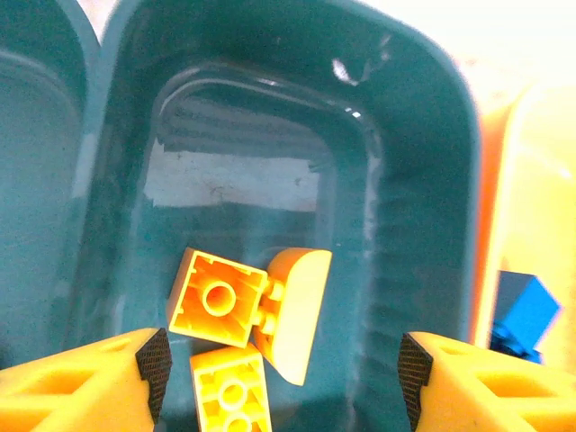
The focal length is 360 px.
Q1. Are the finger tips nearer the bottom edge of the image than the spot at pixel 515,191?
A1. yes

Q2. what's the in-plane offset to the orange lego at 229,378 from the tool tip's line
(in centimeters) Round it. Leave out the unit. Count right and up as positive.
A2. -3, -6

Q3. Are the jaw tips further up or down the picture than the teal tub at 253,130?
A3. down

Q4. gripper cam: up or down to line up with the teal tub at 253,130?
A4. up

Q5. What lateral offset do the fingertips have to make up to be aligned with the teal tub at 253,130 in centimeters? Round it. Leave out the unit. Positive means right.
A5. -2

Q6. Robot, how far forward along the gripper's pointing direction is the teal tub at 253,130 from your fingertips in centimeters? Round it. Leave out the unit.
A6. 13

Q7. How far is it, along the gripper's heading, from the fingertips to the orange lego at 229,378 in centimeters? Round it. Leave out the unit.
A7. 4

